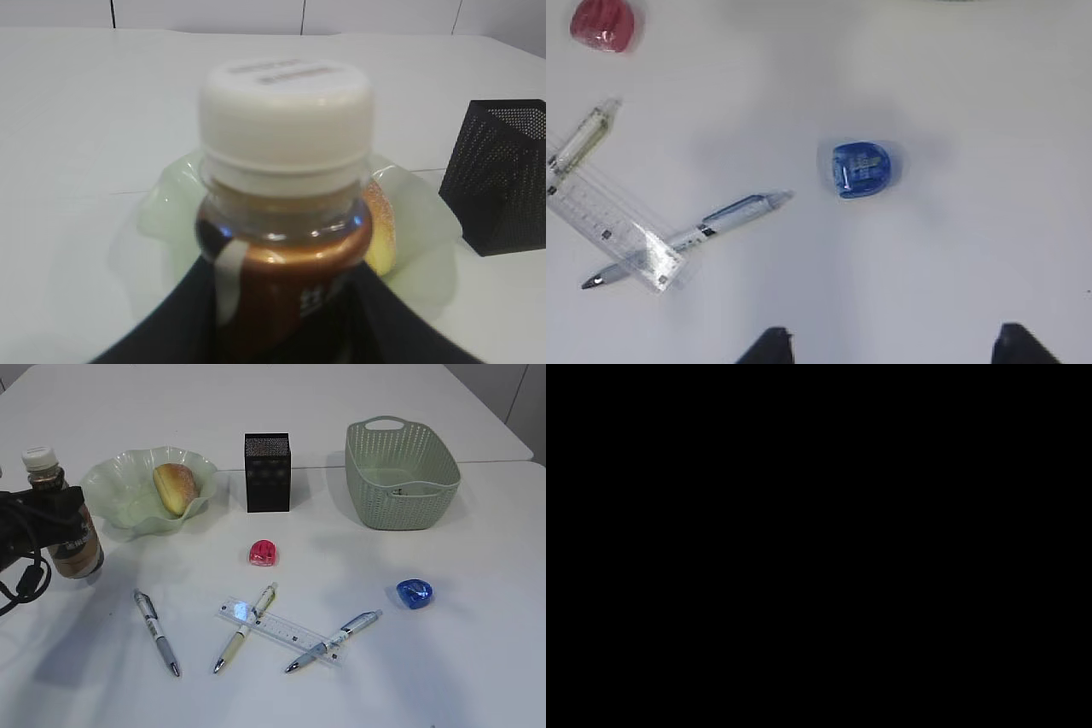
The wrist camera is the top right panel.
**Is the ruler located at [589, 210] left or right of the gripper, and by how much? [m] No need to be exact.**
0.20 m left

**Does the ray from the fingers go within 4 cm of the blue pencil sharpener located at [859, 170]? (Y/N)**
N

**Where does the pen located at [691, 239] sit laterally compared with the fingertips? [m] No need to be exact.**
0.13 m left

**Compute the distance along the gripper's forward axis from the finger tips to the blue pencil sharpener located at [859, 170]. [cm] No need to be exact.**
28 cm

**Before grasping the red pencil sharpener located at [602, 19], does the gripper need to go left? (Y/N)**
Y

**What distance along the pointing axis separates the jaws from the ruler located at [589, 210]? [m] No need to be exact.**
0.28 m

